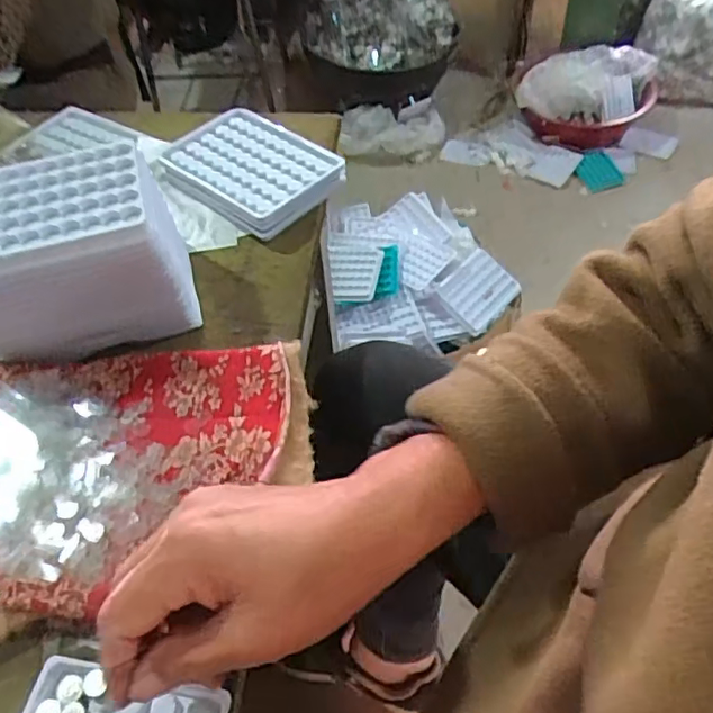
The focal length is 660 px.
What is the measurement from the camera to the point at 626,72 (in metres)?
1.708

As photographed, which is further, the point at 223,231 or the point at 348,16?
the point at 348,16

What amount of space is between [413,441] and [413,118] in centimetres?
160.9

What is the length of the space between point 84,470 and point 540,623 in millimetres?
298

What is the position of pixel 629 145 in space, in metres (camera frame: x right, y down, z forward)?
(0.702, -0.543, 1.688)

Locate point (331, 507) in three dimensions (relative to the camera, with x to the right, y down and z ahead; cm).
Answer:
(-1.0, 6.2, 26.7)

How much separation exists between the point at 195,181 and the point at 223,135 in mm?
57

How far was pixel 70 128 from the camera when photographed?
1.925 feet

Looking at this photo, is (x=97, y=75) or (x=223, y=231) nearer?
(x=223, y=231)

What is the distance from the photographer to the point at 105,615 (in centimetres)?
25.3

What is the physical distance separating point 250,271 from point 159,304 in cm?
8.5

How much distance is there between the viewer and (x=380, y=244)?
0.977 metres

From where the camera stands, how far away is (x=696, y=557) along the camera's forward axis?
19.0 centimetres

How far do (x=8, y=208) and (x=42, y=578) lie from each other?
0.689ft

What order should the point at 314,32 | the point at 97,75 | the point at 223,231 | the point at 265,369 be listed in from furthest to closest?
the point at 314,32
the point at 97,75
the point at 223,231
the point at 265,369

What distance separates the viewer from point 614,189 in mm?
1638

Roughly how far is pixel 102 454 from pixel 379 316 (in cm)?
59.4

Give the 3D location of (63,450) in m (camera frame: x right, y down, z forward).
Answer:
(-0.166, 0.053, 0.372)

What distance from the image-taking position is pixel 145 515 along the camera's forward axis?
35.0cm

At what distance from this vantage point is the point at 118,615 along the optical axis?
0.250 m

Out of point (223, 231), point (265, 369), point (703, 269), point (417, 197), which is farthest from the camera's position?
point (417, 197)

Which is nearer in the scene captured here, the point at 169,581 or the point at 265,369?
the point at 169,581

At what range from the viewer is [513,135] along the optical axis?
68.31 inches
